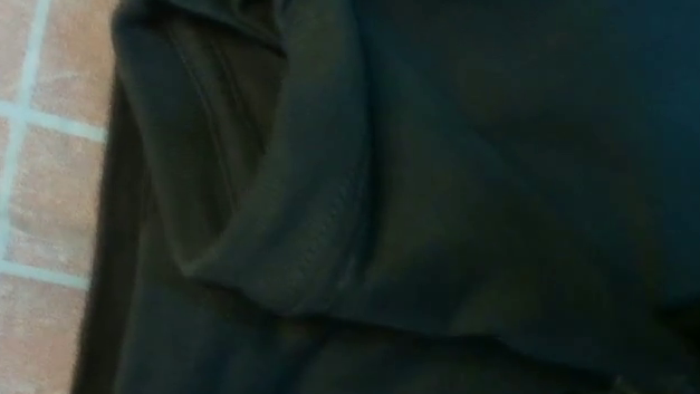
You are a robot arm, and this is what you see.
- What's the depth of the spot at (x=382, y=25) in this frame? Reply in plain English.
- 10.6 inches.
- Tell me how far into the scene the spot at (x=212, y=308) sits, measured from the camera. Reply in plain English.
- The depth is 9.7 inches.
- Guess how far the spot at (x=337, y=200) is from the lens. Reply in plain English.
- About 9.6 inches from the camera.
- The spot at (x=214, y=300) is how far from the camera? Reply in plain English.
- 9.7 inches, roughly.
